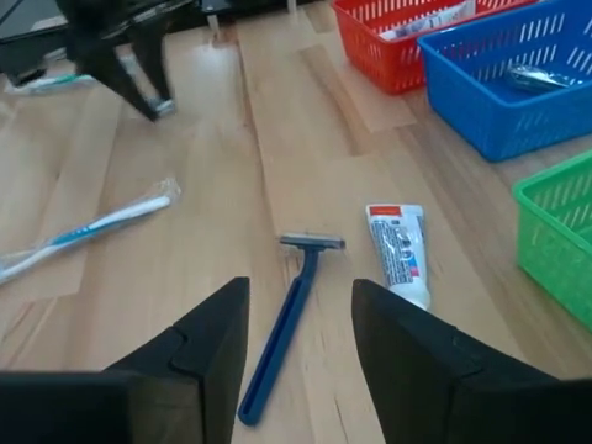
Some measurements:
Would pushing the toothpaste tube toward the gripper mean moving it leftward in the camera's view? yes
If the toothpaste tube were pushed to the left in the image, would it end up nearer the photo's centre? yes
